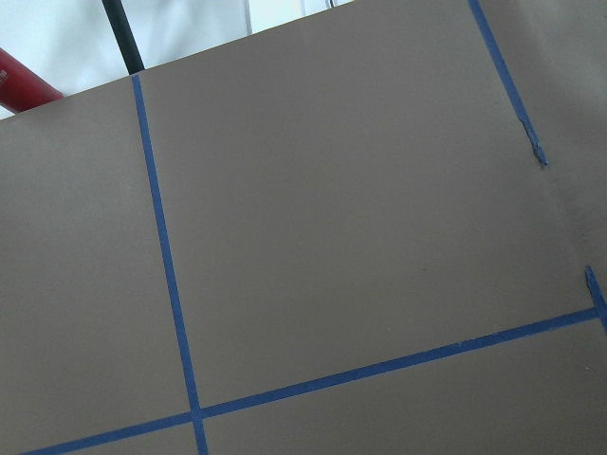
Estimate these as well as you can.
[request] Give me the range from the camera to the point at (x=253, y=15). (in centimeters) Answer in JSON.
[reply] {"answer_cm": 61.3}
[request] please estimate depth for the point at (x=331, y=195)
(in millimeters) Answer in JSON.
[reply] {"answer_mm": 471}
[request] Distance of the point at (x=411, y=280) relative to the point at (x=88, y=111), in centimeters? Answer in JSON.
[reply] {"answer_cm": 43.1}
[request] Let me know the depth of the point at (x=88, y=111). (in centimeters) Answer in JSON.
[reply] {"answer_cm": 54.1}
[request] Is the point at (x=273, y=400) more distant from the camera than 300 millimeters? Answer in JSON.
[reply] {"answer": true}
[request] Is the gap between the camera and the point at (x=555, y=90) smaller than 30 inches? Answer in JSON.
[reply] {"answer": true}
